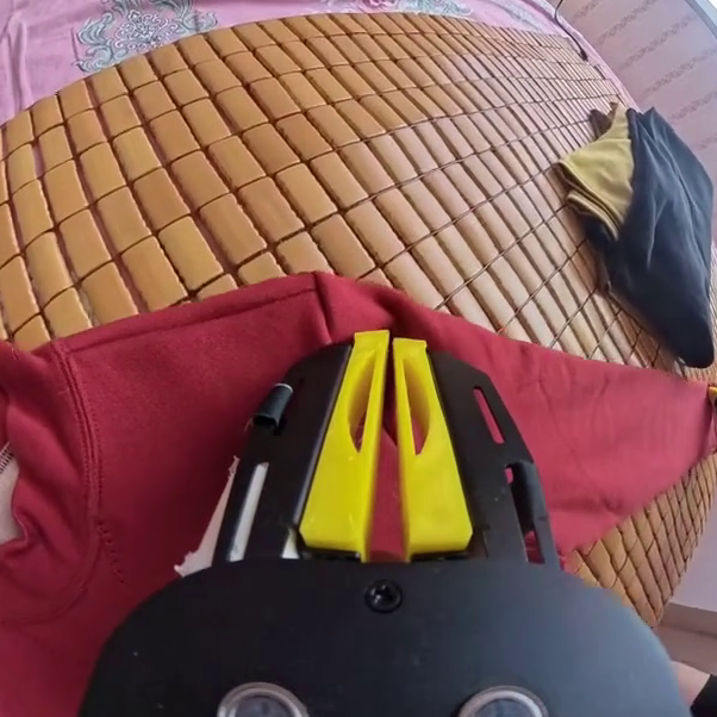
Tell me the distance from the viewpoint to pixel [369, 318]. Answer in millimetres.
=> The depth is 186 mm.
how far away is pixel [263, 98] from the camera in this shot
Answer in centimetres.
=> Roughly 19.2 cm from the viewpoint.
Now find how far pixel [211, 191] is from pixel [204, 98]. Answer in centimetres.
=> It's about 8.5 cm.
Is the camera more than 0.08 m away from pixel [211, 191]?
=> Yes
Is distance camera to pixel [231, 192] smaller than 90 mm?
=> No
